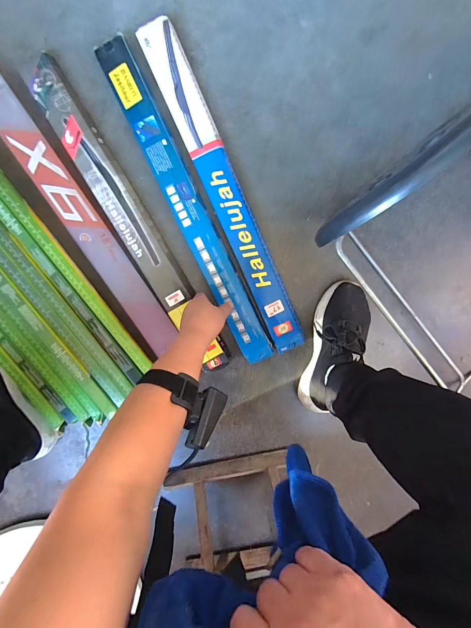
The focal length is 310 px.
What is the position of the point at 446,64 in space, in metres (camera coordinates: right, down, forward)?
(0.369, -0.435, 0.534)

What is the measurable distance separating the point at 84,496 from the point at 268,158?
1.795ft

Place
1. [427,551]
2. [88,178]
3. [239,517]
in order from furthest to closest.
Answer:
[239,517], [88,178], [427,551]

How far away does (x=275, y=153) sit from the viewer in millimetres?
544

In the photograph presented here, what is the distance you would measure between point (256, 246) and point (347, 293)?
0.593 feet

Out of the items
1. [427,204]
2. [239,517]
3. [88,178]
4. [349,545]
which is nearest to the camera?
[349,545]

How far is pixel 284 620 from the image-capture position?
0.17 meters

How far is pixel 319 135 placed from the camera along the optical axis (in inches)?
21.37

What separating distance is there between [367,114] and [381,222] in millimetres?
191

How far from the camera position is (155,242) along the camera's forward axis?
20.69 inches

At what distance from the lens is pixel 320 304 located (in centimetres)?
57.0

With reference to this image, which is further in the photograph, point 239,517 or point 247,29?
point 239,517

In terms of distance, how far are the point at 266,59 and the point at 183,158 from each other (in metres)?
0.23

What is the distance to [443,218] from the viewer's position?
0.58 meters

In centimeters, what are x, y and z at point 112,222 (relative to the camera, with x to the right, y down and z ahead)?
(-20.6, -15.3, 51.3)

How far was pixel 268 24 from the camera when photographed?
0.52 m

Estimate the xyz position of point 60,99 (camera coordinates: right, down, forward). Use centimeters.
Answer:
(-27.5, -33.7, 48.1)

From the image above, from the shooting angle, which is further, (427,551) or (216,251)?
(216,251)

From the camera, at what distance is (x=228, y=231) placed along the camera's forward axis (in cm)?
52.9

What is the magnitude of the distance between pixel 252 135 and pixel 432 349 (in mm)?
523

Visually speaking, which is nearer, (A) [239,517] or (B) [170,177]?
(B) [170,177]

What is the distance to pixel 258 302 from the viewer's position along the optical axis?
0.55 metres

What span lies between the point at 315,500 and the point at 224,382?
35.1 cm
